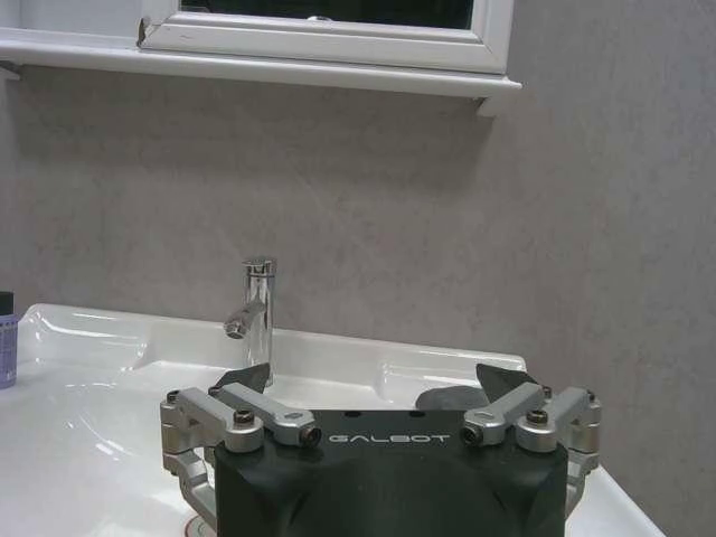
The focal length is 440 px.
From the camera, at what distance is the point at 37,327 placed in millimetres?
696

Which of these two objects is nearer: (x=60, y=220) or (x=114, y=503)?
(x=114, y=503)

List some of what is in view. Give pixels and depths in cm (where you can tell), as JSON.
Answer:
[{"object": "small purple bottle", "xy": [6, 348]}, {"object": "washbasin", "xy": [90, 379], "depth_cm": 62.1}, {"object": "tap", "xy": [254, 308], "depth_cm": 59.6}, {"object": "dark towel", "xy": [441, 398], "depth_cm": 57.8}]

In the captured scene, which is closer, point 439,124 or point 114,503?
point 114,503

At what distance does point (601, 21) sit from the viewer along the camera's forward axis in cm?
63.5

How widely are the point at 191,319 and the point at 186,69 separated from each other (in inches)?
15.01

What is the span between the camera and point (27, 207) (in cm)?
72.8

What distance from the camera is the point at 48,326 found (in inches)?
27.55

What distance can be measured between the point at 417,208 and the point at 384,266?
0.344 ft

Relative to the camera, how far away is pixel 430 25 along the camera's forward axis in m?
0.595

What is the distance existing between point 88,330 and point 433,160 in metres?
0.612

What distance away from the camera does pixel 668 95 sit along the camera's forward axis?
63.9cm

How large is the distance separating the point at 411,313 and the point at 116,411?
44.9cm

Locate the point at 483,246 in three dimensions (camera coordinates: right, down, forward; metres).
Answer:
(0.205, -0.038, 0.680)

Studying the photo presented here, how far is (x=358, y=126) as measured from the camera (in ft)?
2.214

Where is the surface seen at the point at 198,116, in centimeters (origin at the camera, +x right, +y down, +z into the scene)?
(-24.4, -24.6, 69.2)

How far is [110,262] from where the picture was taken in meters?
0.727
